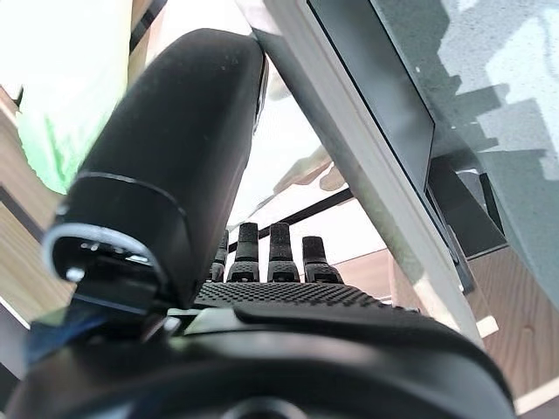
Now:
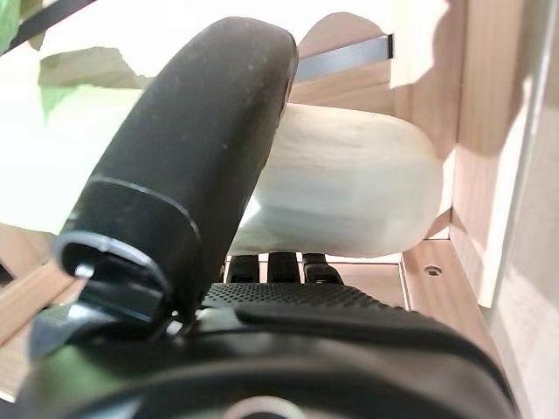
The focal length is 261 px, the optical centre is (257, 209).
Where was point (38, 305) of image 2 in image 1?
hidden
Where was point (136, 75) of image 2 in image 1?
hidden
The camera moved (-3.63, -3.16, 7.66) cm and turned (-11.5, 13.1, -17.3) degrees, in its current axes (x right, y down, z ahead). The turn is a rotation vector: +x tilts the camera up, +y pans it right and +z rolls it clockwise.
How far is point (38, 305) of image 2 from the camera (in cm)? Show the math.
In image 1: hidden, so can't triangulate
Estimated depth ≈ 23.8 cm
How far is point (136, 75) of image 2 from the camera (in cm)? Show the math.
In image 1: hidden, so can't triangulate
Estimated depth ≈ 16.9 cm
